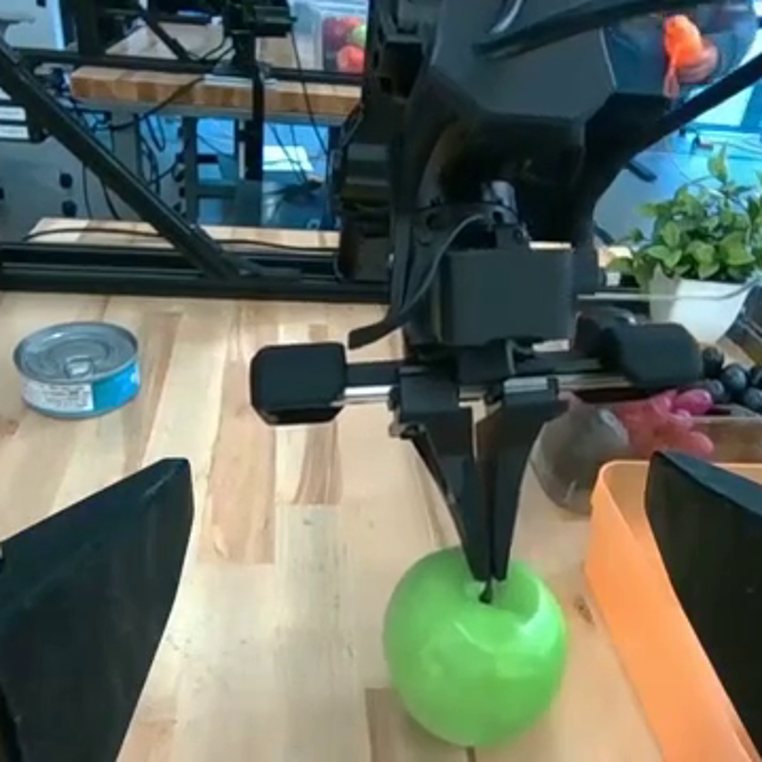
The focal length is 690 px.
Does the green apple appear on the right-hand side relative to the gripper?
yep
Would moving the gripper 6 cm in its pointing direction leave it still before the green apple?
yep
